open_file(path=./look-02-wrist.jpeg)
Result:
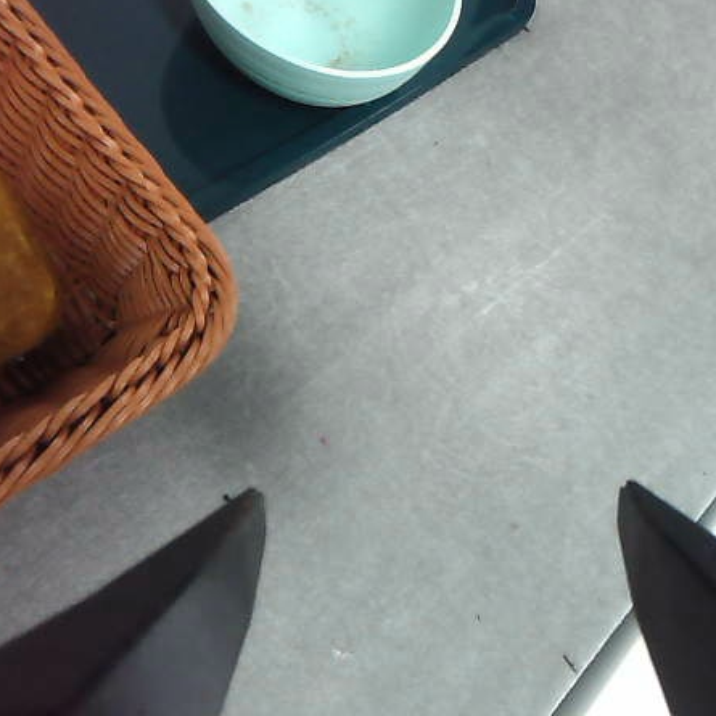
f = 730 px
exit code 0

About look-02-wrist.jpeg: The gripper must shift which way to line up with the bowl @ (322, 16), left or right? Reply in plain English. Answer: Left, that's it.
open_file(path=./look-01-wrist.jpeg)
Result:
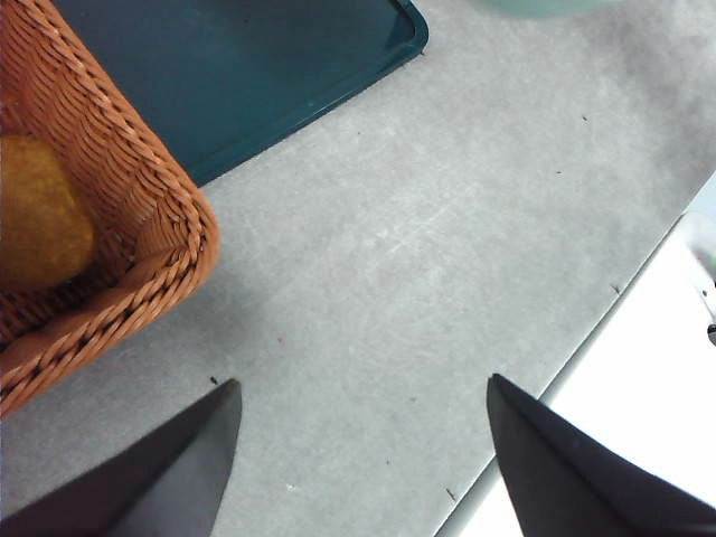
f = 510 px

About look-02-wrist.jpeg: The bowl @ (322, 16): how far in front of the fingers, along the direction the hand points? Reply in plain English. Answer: 0.287 meters forward.
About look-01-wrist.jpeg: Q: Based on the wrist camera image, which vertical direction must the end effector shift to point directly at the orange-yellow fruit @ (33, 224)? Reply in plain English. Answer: Should be up.
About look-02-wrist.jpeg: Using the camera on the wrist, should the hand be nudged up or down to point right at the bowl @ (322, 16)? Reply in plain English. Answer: It's up.
